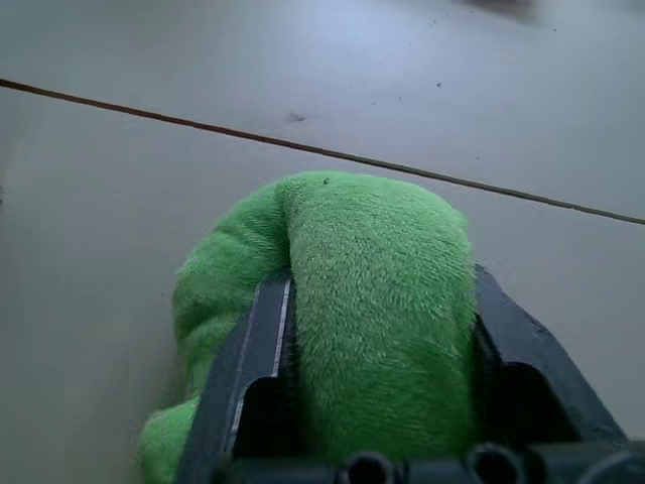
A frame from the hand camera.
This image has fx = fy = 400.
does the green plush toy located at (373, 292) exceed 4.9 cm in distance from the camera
yep
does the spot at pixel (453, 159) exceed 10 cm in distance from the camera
yep
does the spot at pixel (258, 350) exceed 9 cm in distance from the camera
nope
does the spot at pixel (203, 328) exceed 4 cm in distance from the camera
yep
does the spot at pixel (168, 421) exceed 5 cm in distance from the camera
yep
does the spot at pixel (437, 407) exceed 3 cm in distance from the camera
yep
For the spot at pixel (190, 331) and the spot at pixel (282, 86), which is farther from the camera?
the spot at pixel (282, 86)
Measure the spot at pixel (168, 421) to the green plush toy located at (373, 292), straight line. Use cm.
approx. 5 cm
